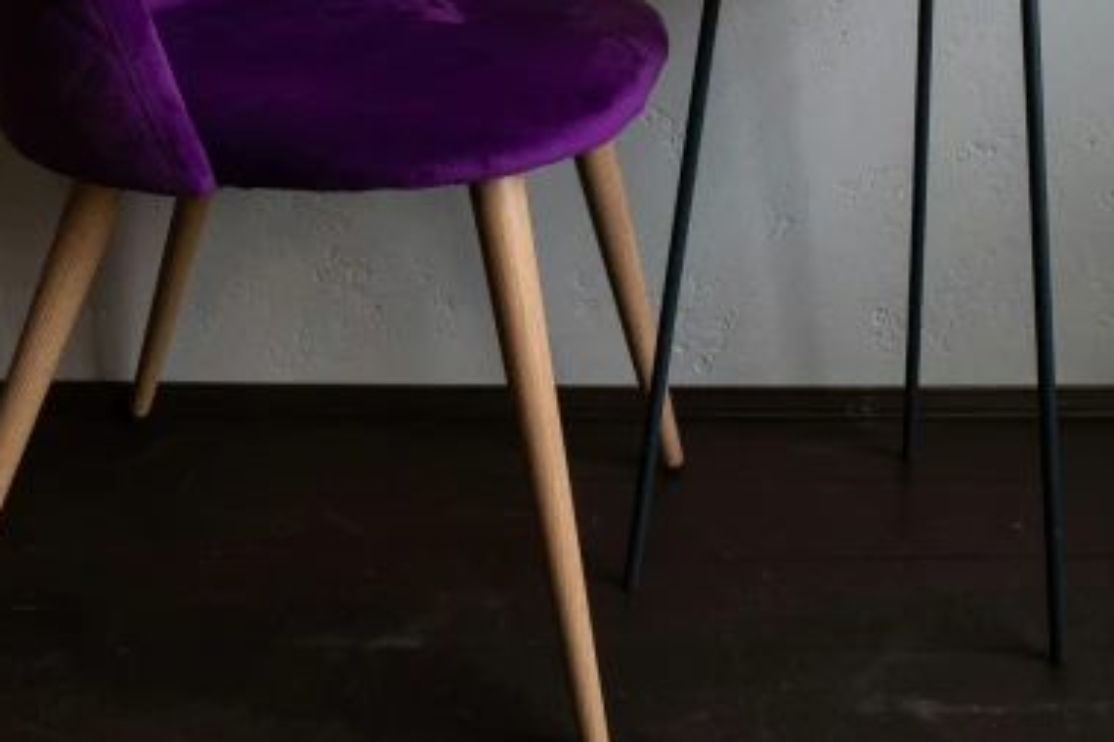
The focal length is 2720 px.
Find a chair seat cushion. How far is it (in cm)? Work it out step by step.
Position in the image: (408, 77)
Edges: (180, 89), (661, 65)
Apparent size = √((661 − 180)² + (89 − 65)²) = 482 px
Actual size ≈ 33.1 cm
Distance = focal length × actual size / apparent size = 2720 × 33.1 / 482 = 186.8 cm
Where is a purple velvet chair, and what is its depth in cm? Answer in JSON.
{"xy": [227, 13], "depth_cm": 202.0}
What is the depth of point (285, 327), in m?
2.380
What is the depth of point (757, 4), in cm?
230.6
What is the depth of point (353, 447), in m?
2.318
